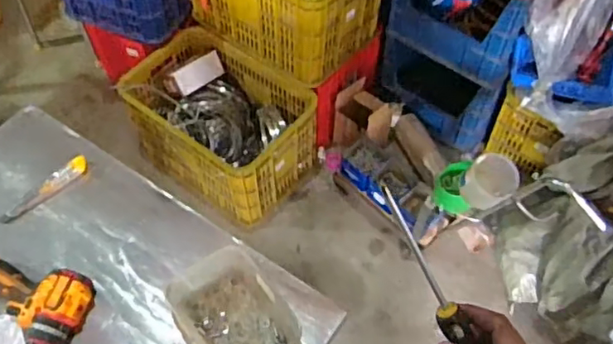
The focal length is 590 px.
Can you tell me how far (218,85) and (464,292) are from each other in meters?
1.03

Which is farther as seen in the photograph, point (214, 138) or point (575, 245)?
point (214, 138)

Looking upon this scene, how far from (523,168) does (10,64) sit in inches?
72.99

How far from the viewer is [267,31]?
1.74 metres

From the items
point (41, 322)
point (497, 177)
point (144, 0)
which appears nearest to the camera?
point (41, 322)

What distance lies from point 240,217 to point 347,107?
1.637 feet

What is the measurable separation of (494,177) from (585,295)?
44.5cm

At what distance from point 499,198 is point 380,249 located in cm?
52.0

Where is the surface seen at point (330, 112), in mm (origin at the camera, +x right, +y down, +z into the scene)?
(79, -189, 1920)

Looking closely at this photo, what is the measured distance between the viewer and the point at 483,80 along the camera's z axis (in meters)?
1.76

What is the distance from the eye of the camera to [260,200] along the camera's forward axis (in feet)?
5.89

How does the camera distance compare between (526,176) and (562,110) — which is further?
(526,176)

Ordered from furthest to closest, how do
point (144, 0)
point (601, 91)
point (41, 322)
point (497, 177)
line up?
1. point (144, 0)
2. point (601, 91)
3. point (497, 177)
4. point (41, 322)

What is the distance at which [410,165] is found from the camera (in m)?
1.92

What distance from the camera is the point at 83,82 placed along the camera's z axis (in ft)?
7.32

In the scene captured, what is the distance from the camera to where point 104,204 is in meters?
1.06

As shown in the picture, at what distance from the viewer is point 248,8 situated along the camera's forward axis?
5.661ft

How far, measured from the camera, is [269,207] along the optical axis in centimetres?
186.7

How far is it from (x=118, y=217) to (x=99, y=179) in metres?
0.09

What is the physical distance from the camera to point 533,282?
163.2cm

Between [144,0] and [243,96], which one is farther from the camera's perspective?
[243,96]

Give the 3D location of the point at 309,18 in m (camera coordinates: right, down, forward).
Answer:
(0.010, -0.404, 1.593)

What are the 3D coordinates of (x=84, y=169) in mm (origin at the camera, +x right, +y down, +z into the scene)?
(-400, -2, 1090)
